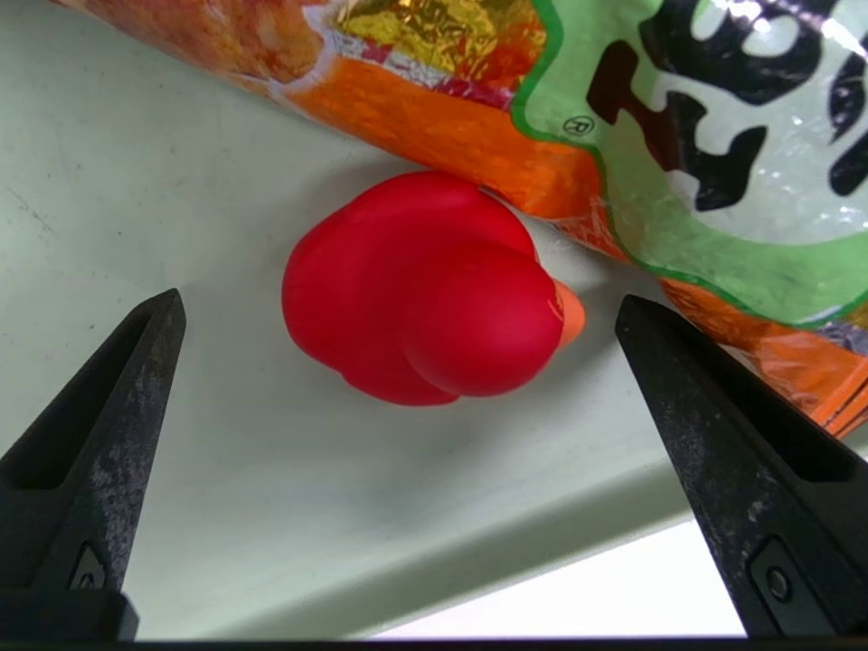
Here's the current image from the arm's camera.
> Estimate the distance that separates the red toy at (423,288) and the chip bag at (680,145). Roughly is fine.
about 41 mm
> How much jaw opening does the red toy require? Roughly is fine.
about 44 mm
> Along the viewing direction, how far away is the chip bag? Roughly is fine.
about 70 mm
